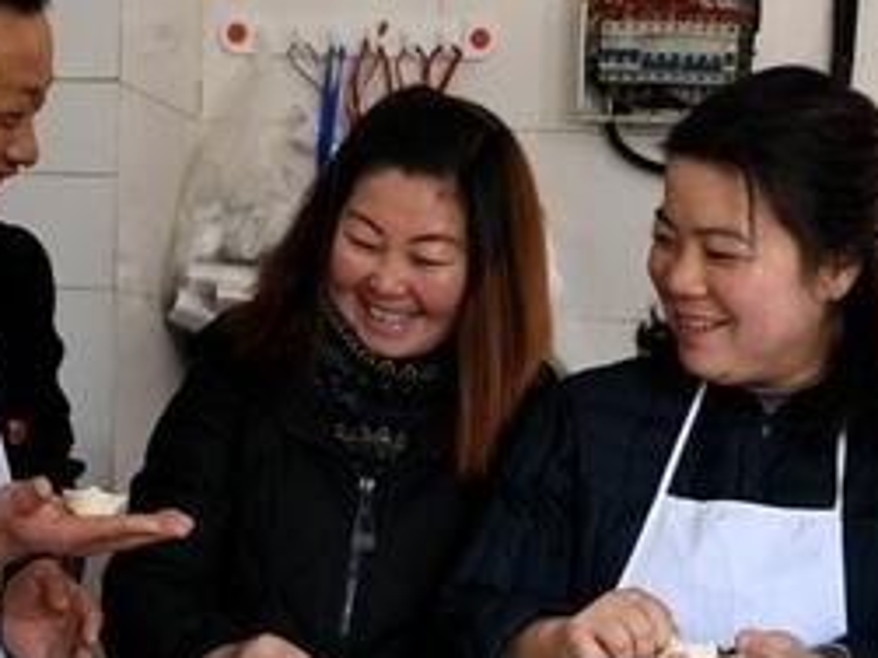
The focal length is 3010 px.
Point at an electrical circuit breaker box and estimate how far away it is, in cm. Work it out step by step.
Position in the image: (662, 43)
Opposite edges: (578, 75), (760, 8)
Span in the image = sqrt((760 - 578)^2 + (75 - 8)^2) = 194 px
Real span ≈ 22.6 cm
Distance from the camera = focal length * real span / span in the image = 3010 * 22.6 / 194 = 350.6 cm
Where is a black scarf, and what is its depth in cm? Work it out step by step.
Position in the image: (379, 393)
Opposite edges: (316, 355), (439, 432)
Span in the image = sqrt((439 - 316)^2 + (432 - 355)^2) = 145 px
Real span ≈ 13.2 cm
Distance from the camera = focal length * real span / span in the image = 3010 * 13.2 / 145 = 274.0 cm
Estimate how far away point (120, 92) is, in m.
3.363
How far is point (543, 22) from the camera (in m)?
3.577
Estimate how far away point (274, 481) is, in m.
2.780
